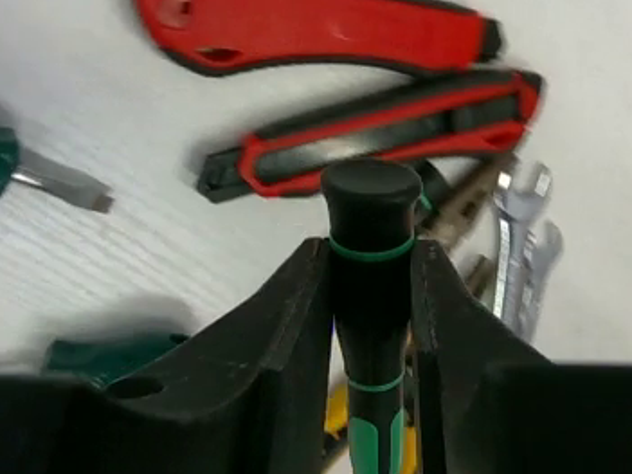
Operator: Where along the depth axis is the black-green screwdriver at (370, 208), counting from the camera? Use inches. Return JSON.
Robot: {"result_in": 5.2}
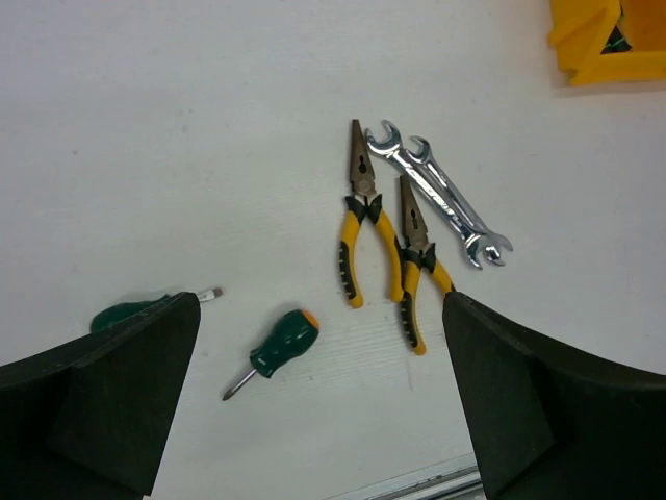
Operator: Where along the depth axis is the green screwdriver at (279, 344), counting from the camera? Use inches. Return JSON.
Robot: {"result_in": 12.4}
